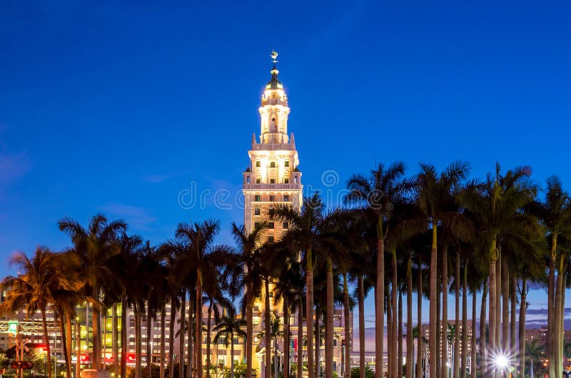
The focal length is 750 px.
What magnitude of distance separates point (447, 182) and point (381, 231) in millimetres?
5749

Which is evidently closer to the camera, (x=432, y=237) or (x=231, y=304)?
(x=432, y=237)

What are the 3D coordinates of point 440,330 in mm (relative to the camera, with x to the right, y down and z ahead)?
(13716, 12576, 66750)

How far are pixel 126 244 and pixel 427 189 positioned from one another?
3055cm

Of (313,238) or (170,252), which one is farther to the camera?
(170,252)

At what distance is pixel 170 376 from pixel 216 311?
8.25 m

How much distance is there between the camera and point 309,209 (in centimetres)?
5456

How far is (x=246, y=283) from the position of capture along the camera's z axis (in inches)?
2432

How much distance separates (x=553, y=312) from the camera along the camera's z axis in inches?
2251

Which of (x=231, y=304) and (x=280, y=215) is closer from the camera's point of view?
(x=280, y=215)

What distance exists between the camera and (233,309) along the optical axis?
73.6 metres

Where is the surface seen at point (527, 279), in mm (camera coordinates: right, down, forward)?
(21324, 7969, 66375)

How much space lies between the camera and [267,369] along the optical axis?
65000 millimetres

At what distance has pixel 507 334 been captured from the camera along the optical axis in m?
57.4

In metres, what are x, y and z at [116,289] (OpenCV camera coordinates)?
(-15.57, 9.32, 69.38)

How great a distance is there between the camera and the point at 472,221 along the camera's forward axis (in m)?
50.2

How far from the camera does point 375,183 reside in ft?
179

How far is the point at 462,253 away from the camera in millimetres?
56875

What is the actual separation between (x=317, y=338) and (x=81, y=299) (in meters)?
28.1

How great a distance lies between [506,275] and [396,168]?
11.6m

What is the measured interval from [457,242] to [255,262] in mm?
16536
